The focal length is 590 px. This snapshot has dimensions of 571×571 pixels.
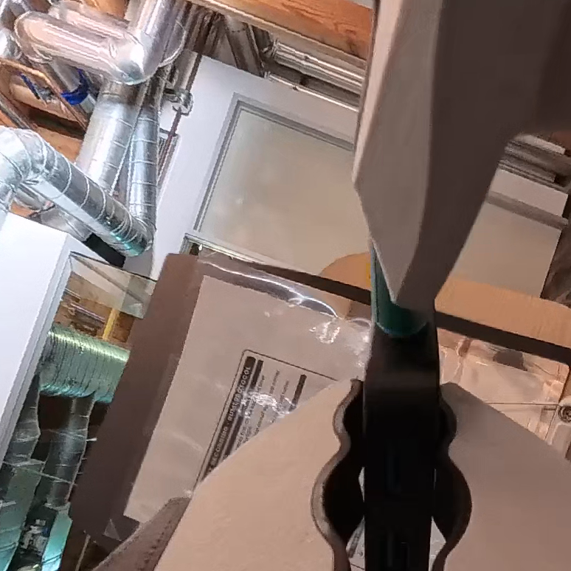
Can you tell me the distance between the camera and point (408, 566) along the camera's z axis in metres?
0.107

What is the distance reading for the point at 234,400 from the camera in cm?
48.0

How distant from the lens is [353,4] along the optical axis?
10.160 ft

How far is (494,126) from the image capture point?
0.240 feet
